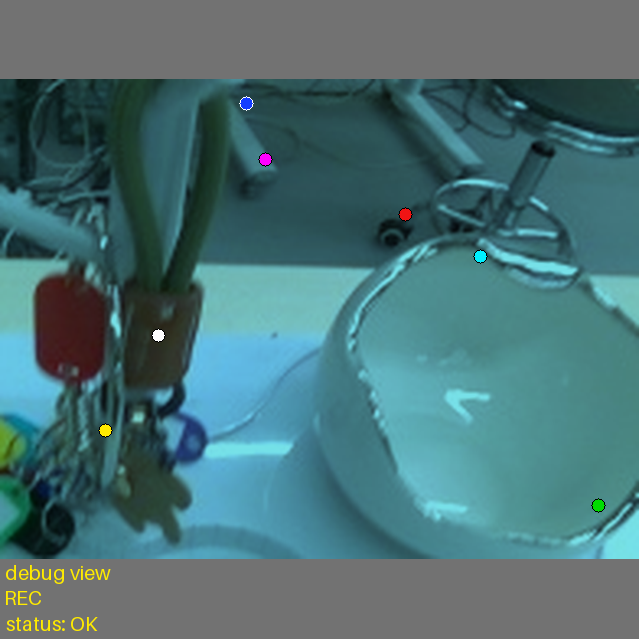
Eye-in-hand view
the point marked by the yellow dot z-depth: 228 mm
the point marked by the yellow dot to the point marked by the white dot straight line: 53 mm
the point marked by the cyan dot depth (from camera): 287 mm
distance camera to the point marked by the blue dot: 1964 mm
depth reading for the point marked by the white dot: 195 mm
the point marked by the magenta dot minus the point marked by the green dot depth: 1383 mm
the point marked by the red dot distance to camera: 1678 mm
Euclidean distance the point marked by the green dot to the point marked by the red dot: 1438 mm
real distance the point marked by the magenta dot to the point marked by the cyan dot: 1427 mm
